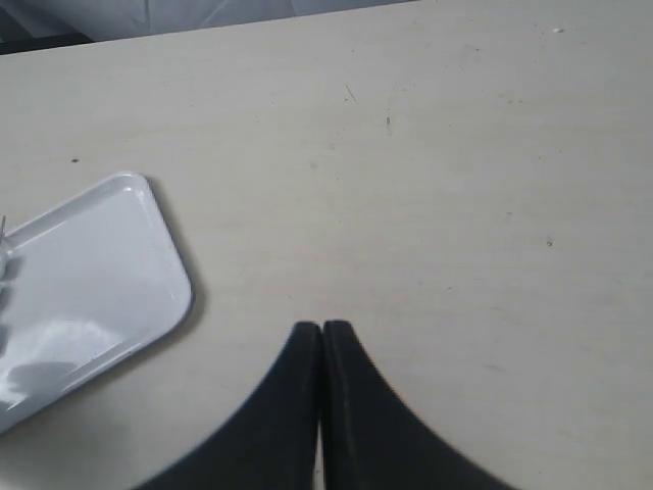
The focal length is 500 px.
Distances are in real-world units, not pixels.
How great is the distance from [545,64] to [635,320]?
25.7cm

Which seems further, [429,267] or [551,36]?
[551,36]

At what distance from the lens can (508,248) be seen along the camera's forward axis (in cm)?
38.6

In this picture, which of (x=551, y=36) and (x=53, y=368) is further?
(x=551, y=36)

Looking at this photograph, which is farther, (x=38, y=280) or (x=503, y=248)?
(x=38, y=280)

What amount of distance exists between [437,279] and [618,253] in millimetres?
128

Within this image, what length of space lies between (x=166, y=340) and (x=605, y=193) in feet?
1.201

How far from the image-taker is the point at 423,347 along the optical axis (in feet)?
1.179

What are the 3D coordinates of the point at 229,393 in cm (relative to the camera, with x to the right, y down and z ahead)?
(-7.1, 12.6, 37.6)

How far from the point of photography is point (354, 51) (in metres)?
0.557

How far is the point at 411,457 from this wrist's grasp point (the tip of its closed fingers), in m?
0.055

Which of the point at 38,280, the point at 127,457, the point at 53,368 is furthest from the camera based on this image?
the point at 38,280

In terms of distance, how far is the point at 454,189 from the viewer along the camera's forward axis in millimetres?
427

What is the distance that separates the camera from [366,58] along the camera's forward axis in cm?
54.6

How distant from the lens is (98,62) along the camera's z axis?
26.32 inches

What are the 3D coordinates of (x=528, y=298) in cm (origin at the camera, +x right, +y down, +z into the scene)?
(14.5, 5.3, 36.1)

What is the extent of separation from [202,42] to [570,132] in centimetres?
44.5

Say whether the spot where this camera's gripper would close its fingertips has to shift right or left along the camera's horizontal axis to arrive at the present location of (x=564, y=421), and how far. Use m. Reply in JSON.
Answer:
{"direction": "right", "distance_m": 0.149}

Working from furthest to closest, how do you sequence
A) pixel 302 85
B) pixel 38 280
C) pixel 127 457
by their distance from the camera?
pixel 302 85 → pixel 38 280 → pixel 127 457

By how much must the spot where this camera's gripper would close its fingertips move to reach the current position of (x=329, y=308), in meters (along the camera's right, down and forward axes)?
(0.004, 0.034, 0.273)

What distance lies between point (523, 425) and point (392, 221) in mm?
180

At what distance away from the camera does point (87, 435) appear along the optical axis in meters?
0.383

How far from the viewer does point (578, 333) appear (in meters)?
0.340

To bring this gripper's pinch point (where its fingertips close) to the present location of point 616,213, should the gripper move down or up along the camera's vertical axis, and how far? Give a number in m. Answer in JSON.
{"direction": "up", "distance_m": 0.040}

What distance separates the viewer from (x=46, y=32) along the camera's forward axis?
1033 mm

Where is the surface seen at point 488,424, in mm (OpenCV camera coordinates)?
(104, 127, 323)

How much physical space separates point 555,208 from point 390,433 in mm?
367
